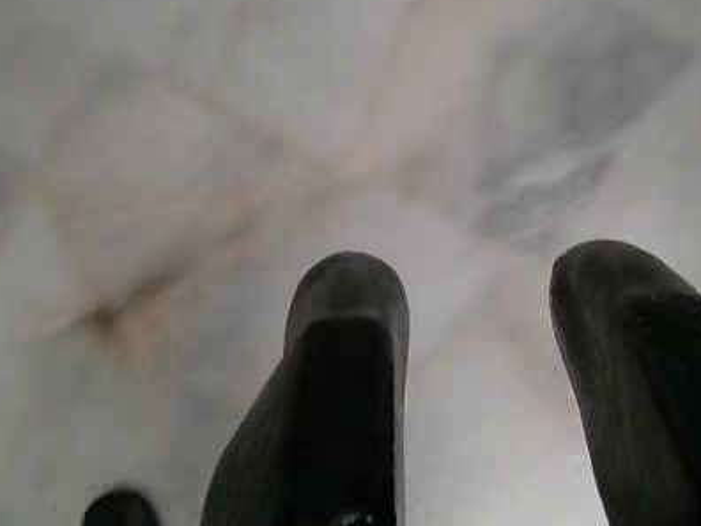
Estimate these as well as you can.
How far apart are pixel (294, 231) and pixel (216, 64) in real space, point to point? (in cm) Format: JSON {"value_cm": 19.6}
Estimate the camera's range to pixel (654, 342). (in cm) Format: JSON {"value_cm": 6.8}
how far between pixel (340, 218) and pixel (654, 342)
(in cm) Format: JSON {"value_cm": 59.1}
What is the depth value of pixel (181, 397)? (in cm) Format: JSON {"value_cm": 65.4}
